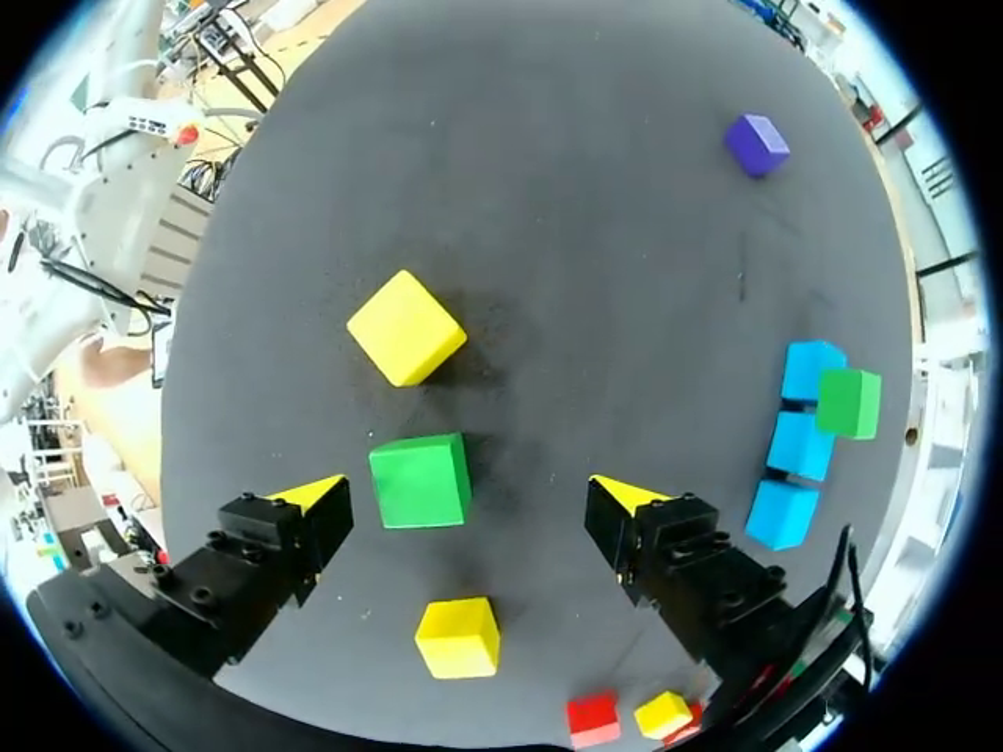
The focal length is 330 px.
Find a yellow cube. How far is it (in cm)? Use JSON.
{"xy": [401, 328], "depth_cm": 10.7}
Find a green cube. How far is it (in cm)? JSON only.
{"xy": [419, 473], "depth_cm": 10.4}
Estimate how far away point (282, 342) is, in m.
0.14
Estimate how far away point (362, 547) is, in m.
0.14
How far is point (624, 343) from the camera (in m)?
0.13
